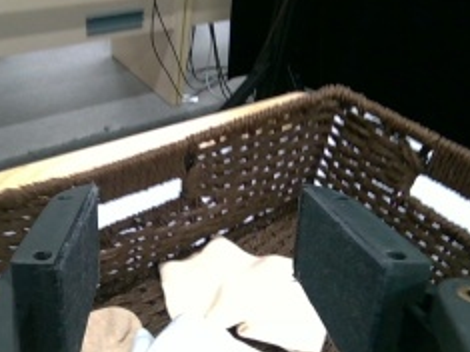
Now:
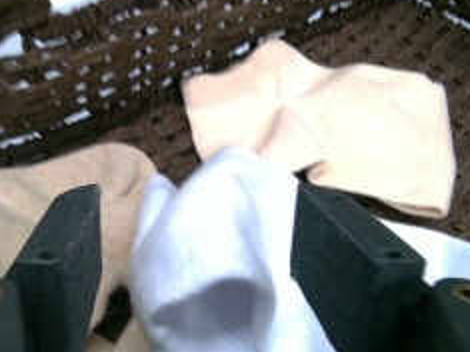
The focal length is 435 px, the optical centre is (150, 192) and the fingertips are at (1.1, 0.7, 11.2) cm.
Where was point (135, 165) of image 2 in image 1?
[128, 321]
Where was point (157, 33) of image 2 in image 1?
[144, 239]
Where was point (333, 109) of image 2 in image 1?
[254, 286]
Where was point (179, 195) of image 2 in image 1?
[155, 340]
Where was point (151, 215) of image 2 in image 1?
out of view
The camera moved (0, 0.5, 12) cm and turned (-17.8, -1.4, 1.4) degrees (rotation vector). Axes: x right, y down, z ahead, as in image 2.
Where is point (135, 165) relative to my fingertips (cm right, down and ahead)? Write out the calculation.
Same point in image 1: (128, 321)
Lens distortion: small
Without the rotation = (128, 321) rotated by (17.8, 1.4, -1.4) degrees = (141, 183)
Shift in y = 183 - 165 = 18 px
Pixels from centre = 183 - 192 = -9 px
Depth = (focal length * move down - pixels from centre * move ahead) / shift = (435 * 0.5 - (-9) * 12) / 18 = (217.5 - (-108)) / 18 = 325.5 / 18 = 18.1 cm
Right of the camera = (x - centre x) * depth / focal length = (135 - 150) * 18.1 / 435 = -0.6 cm
Down from the camera = (y - centre y) * depth / focal length = (165 - 192) * 18.1 / 435 = -1.1 cm
From the fingertips = (right, down, depth) - fingertips = (-0.6, -1.1, 18.1) - (1.1, 0.7, 11.2) = (-1.7, -1.8, 6.9) cm
Between the fingers? no
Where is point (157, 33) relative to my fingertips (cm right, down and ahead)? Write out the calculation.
Same point in image 1: (144, 239)
Lens distortion: small
Without the rotation = (144, 239) rotated by (17.8, 1.4, -1.4) degrees = (154, 102)
Shift in y = 102 - 33 = 69 px
Pixels from centre = 102 - 192 = -90 px
Depth = (focal length * move down - pixels from centre * move ahead) / shift = (435 * 0.5 - (-90) * 12) / 69 = (217.5 - (-1080)) / 69 = 1297.5 / 69 = 18.8 cm
Right of the camera = (x - centre x) * depth / focal length = (157 - 150) * 18.8 / 435 = 0.3 cm
Down from the camera = (y - centre y) * depth / focal length = (33 - 192) * 18.8 / 435 = -6.9 cm
From the fingertips = (right, down, depth) - fingertips = (0.3, -6.9, 18.8) - (1.1, 0.7, 11.2) = (-0.8, -7.6, 7.6) cm
Between the fingers? no
